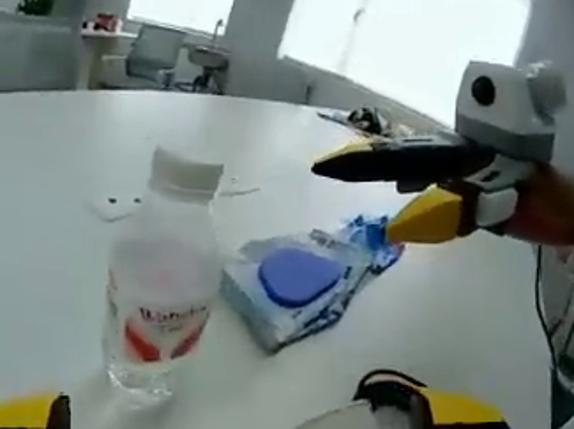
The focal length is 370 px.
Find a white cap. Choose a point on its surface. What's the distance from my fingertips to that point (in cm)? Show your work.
Where the fingertips would meet: at (234, 379), depth ≈ 12.4 cm
White cap: at (177, 175), depth ≈ 15.5 cm
Ahead = object depth - fingertip depth = 15.5 - 12.4 = 3.1 cm
Right of the fingertips ≈ -2.4 cm
Down from the fingertips ≈ -7.6 cm
Straight-line distance = sqrt(ahead^2 + right^2 + down^2) = sqrt(3.1^2 + (-2.4)^2 + (-7.6)^2) = 8.6 cm
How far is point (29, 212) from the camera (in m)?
0.38
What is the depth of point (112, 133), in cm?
65.9
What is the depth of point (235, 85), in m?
3.09
